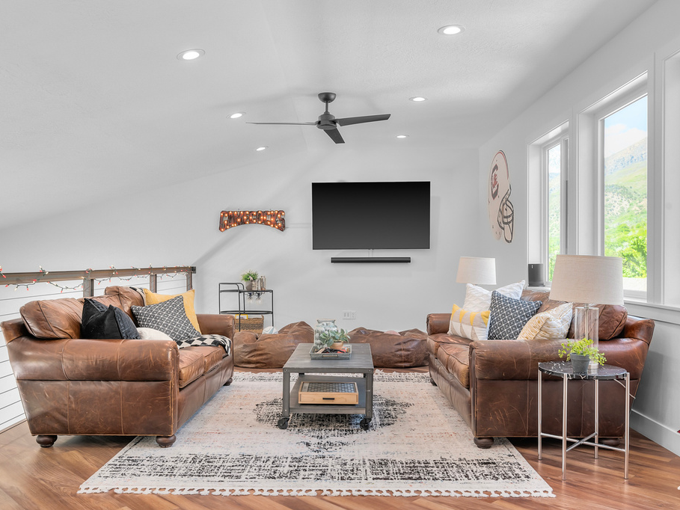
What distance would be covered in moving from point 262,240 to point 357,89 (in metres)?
3.21

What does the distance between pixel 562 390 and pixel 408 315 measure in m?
4.33

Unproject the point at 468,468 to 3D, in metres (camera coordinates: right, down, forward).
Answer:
(0.66, 1.09, 2.62)

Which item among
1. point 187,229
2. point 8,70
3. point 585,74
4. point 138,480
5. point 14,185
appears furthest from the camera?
point 187,229

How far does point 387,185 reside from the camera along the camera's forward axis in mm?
7027

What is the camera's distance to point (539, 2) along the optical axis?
9.74 ft

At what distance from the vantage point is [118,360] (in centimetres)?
278

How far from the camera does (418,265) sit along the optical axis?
7.13 metres

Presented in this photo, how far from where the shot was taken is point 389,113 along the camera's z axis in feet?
17.8

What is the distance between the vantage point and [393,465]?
266 centimetres

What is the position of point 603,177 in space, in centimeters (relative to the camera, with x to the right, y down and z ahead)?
(204, -60, 401)

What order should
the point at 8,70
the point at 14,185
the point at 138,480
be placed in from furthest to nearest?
1. the point at 14,185
2. the point at 8,70
3. the point at 138,480

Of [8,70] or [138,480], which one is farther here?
[8,70]

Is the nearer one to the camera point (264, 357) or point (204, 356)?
point (204, 356)

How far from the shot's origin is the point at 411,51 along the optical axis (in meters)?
3.70

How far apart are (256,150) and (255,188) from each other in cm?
80

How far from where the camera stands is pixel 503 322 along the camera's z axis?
3.69m

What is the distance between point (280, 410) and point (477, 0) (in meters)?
2.90

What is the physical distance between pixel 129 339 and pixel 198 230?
4.41 m

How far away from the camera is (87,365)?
2781 mm

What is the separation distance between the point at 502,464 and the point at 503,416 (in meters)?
0.27

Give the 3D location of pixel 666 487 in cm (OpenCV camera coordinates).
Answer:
(153, 109, 242)

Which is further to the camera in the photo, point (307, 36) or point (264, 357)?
point (264, 357)
